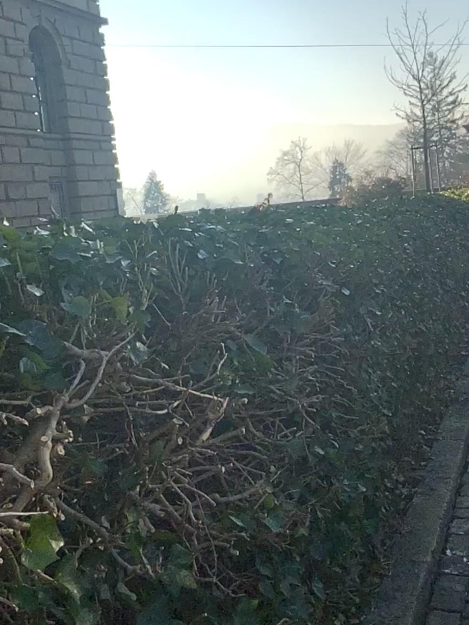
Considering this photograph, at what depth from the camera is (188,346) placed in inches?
84.3

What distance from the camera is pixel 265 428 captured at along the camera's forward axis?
2.36 meters

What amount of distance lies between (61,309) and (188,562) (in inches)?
23.7

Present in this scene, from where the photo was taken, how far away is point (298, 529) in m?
2.32

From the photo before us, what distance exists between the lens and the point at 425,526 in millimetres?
3890

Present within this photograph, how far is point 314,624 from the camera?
2.48 meters

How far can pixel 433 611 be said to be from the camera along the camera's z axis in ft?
10.3

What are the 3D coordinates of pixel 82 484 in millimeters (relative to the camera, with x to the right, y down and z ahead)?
(-274, 310, 1574)

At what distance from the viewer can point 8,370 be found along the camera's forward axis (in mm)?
1351

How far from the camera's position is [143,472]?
166cm

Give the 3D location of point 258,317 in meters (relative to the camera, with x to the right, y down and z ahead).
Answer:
(0.07, 0.01, 2.49)

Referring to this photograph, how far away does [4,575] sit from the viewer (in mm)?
1355

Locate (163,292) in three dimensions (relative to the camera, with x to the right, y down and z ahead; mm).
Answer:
(-173, -48, 2121)
